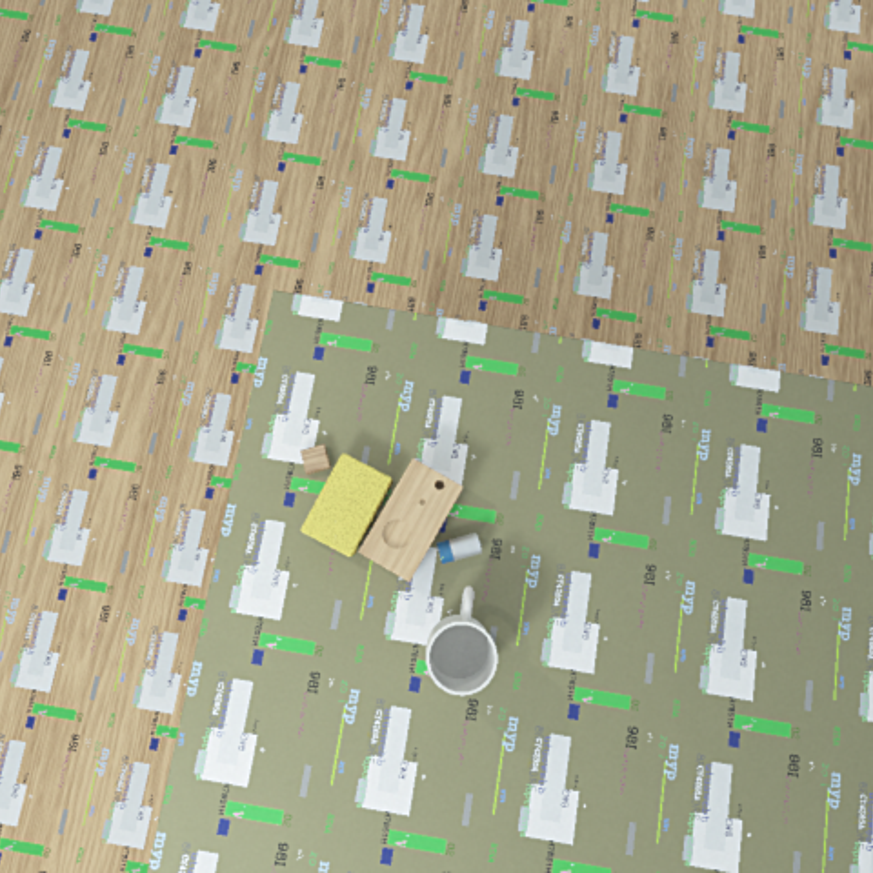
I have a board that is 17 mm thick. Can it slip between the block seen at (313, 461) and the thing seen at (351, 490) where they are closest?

no

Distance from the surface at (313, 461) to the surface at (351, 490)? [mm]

64

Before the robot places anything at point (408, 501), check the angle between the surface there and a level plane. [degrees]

0

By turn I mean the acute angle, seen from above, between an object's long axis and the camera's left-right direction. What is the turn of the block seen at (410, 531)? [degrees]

60

